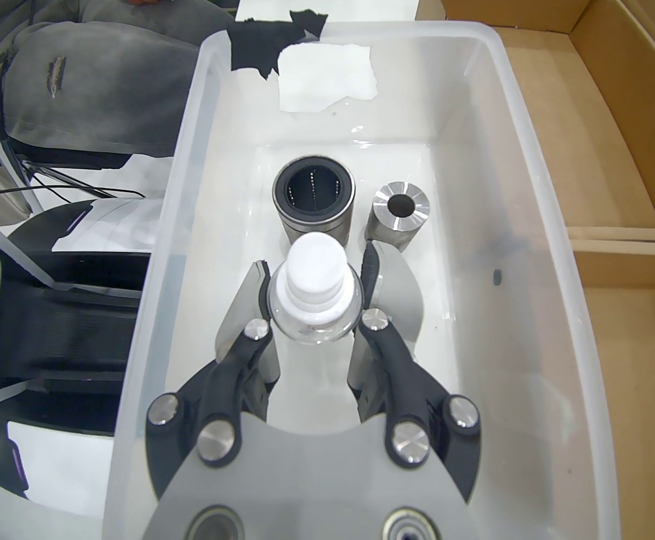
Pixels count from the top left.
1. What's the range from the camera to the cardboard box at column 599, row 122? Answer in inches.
9.7 inches
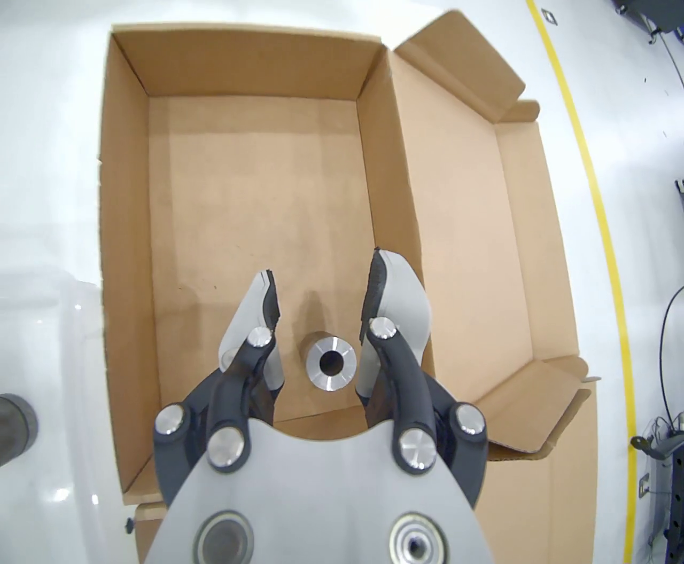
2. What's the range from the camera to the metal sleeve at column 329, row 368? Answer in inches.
7.5 inches
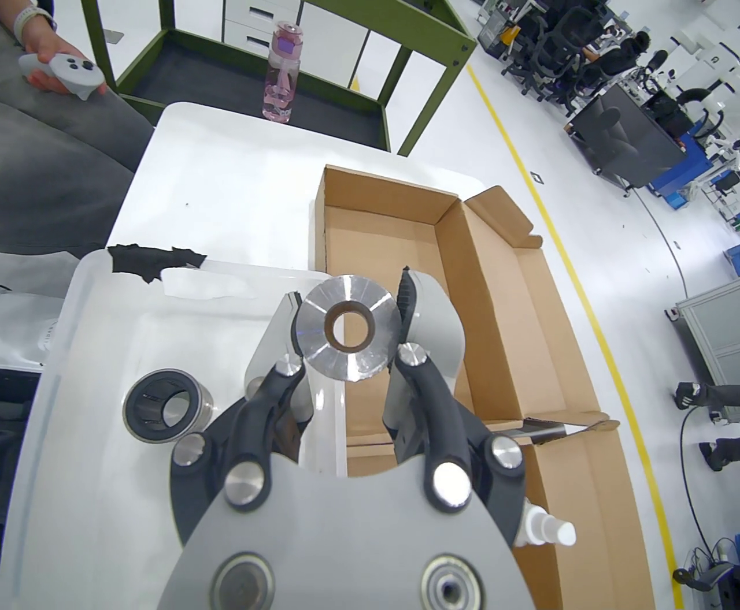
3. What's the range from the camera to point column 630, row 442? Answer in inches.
51.0 inches
